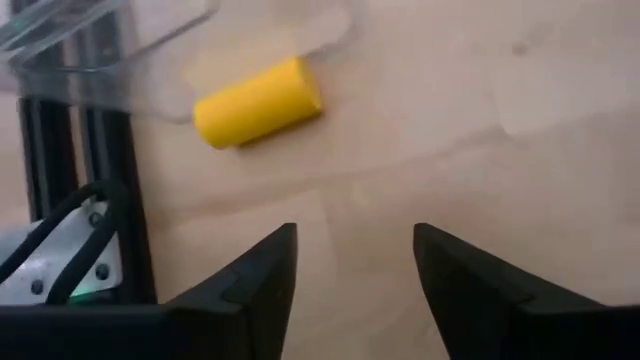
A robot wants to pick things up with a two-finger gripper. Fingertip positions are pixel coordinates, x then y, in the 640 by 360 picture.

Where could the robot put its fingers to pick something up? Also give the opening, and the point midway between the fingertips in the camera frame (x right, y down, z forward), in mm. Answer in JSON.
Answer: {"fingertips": [[250, 71], [277, 152]], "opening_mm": 49, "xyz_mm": [-32, -39, 175]}

